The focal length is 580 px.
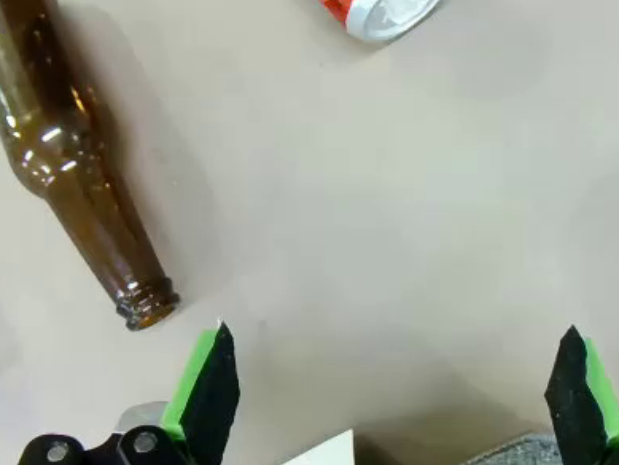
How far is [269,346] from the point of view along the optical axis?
0.814 feet

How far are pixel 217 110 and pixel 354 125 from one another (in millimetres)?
64

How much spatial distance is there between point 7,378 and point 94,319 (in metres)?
0.07

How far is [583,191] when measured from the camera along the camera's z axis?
221 mm

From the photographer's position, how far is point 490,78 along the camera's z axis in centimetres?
23.1

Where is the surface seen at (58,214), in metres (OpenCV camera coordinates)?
(-0.108, -0.007, 0.232)

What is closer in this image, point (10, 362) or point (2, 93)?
point (2, 93)

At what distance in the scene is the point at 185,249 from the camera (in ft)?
0.85

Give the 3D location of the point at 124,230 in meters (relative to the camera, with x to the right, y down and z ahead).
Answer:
(-0.076, -0.001, 0.230)

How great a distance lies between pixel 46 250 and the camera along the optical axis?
27.6 centimetres

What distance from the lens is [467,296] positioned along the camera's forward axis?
0.23 metres

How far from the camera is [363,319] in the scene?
0.24m

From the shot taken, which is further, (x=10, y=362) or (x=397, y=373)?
(x=10, y=362)

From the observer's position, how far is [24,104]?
22.8 centimetres

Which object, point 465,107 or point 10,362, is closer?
point 465,107

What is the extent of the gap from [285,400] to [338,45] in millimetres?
158

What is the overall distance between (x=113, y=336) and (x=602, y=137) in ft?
0.79

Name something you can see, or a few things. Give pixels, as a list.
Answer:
- brown glass bottle (64, 144)
